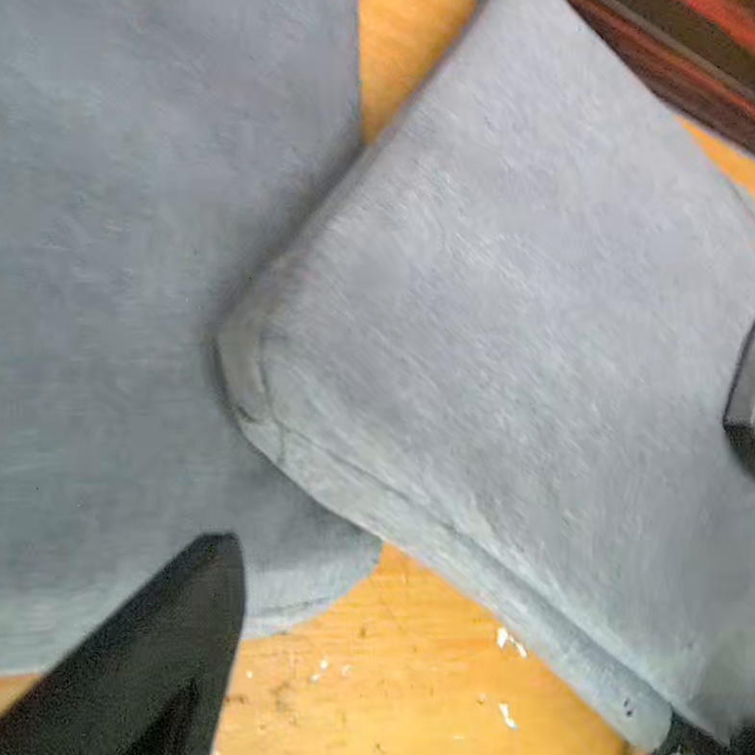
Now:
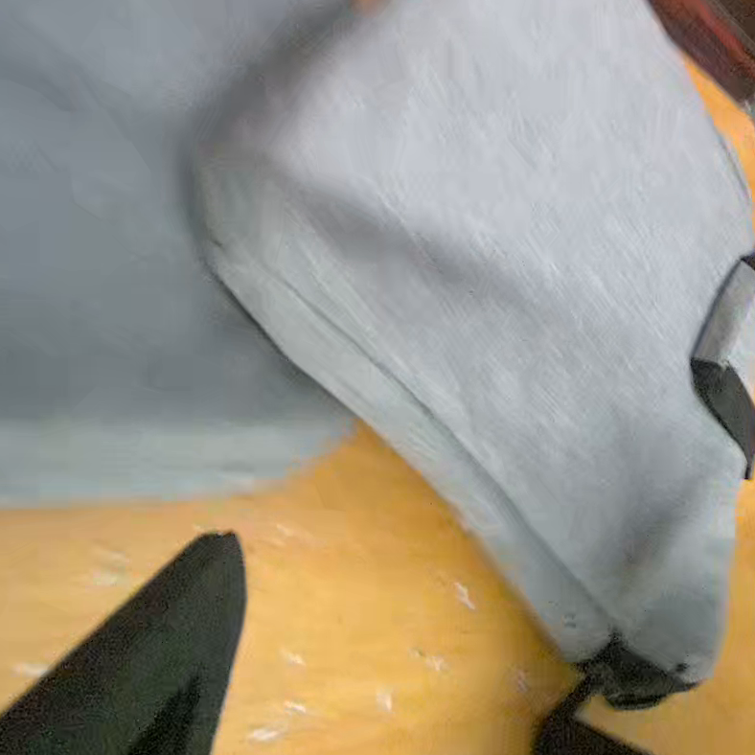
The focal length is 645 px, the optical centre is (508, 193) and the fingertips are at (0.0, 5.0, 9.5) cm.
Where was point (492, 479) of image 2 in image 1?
[524, 581]
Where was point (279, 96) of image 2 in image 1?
[278, 264]
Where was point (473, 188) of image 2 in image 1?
[472, 304]
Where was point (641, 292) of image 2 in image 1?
[659, 367]
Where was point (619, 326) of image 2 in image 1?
[639, 405]
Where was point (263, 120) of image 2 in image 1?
[263, 290]
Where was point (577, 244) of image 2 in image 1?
[585, 334]
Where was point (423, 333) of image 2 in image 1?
[435, 455]
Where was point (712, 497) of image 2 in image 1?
out of view
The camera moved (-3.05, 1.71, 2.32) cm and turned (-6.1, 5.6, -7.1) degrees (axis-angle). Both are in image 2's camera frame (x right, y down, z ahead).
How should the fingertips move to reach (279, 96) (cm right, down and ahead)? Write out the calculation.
Same point in image 1: (278, 264)
Lens distortion: small, but non-square pixels can throw off triangulation
Depth ≈ 19.3 cm
Right of the camera ≈ -6.9 cm
Down from the camera ≈ -2.7 cm
Offset = (right, down, depth) - fingertips = (-6.9, -2.7, 19.3) - (0.0, 5.0, 9.5) = (-6.9, -7.7, 9.8) cm
Between the fingers? no
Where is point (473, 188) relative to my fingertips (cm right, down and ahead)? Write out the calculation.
Same point in image 1: (472, 304)
Lens distortion: small
Corrected for the turn = (472, 304) rotated by (6.1, -5.6, 7.1) degrees = (400, 226)
Shift in x = 400 - 473 = -73 px
Pixels from centre = 400 - 508 = -108 px
Depth = (focal length · move right - pixels from centre · move ahead) / shift = (645 · (-3.05) - (-108) · 2.32) / (-73) = (-1967.25 - (-250.56)) / (-73) = -1716.69 / (-73) = 23.5 cm
Right of the camera = (x - centre x) · depth / focal length = (473 - 508) · 23.5 / 645 = -1.3 cm
Down from the camera = (y - centre y) · depth / focal length = (188 - 193) · 23.5 / 645 = -0.2 cm
Offset = (right, down, depth) - fingertips = (-1.3, -0.2, 23.5) - (0.0, 5.0, 9.5) = (-1.3, -5.2, 14.0) cm
Between the fingers? no
